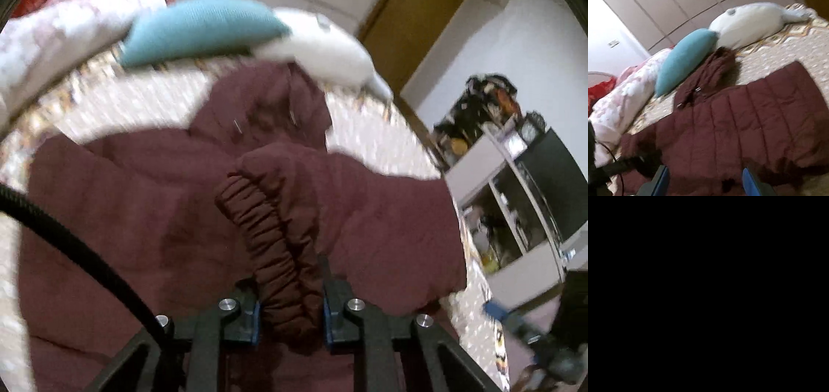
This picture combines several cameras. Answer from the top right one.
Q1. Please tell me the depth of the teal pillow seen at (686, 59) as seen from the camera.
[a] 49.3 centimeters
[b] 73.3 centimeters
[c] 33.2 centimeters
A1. [b]

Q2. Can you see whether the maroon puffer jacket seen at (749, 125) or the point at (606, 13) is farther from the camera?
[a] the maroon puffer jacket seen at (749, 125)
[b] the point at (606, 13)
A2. [b]

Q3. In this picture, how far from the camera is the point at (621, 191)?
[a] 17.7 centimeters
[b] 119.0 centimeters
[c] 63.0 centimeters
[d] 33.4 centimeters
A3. [d]

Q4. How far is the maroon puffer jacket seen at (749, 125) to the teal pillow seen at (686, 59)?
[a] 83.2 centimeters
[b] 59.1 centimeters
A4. [b]

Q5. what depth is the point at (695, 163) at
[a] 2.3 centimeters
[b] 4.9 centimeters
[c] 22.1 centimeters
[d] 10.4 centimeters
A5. [c]

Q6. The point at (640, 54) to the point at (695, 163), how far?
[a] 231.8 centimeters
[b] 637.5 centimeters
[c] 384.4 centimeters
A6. [a]

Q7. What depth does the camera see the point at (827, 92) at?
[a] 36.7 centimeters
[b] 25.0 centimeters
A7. [b]

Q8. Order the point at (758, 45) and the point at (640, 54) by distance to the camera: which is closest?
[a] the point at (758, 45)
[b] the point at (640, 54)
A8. [a]

